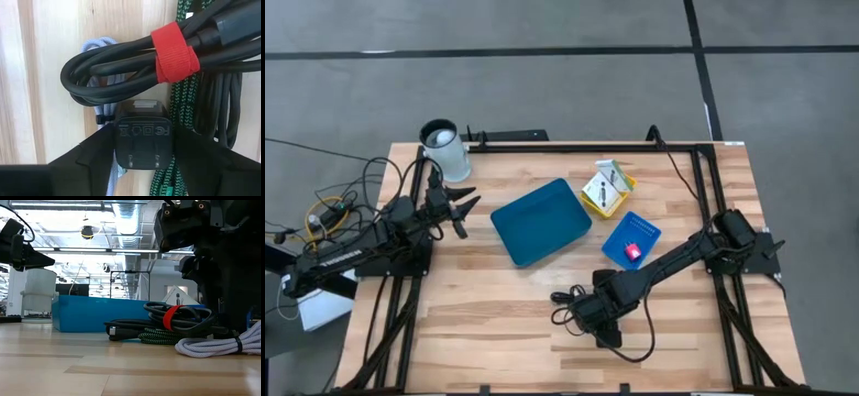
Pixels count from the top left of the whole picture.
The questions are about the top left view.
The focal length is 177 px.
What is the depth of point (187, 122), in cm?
11.7
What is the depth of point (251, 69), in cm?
8.5
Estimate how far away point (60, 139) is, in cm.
14.2
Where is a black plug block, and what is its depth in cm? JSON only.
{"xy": [143, 130], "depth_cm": 9.1}
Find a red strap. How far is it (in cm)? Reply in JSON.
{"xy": [175, 46], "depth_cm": 7.7}
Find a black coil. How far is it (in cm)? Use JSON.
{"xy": [131, 60], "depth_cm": 8.2}
